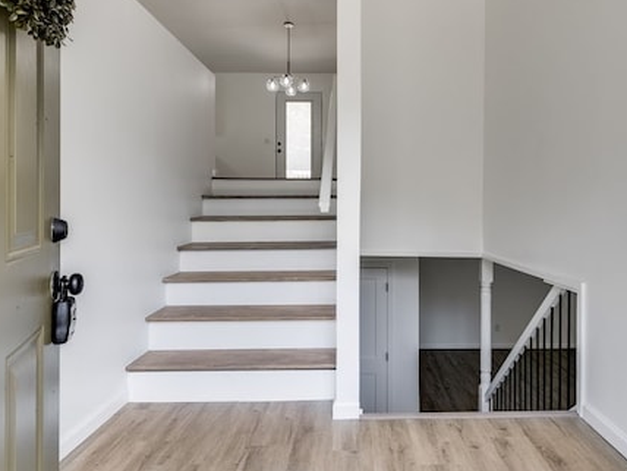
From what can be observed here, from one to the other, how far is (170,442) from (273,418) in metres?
0.47

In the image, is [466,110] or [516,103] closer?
[516,103]

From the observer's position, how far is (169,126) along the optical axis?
339 cm

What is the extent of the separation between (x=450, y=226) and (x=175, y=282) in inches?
82.6

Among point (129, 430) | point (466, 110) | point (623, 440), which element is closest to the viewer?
point (623, 440)

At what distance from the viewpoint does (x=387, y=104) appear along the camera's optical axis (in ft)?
12.4

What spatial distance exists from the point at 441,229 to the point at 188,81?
227 centimetres

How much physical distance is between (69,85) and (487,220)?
9.46 feet

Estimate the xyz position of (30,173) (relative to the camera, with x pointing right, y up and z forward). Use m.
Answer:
(-0.57, 0.13, 1.05)

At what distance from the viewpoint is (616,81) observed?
196 centimetres

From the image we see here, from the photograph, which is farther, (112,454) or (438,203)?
(438,203)

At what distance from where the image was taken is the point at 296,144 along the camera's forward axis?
29.0ft

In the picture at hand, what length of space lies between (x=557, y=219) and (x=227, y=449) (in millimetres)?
1992

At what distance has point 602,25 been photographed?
2.05m

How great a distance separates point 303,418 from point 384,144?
2219mm

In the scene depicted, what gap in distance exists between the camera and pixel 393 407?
4.81 meters

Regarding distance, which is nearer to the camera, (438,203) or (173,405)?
(173,405)

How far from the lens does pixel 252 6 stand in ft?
17.5

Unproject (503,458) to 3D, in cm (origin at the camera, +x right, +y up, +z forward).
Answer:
(78, -91, 195)

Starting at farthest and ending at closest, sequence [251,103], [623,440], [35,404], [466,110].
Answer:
[251,103]
[466,110]
[623,440]
[35,404]

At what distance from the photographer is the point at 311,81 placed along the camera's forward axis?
8.44m

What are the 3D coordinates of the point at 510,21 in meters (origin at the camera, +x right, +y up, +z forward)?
(1.31, 1.42, 3.15)

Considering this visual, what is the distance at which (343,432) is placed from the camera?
226cm
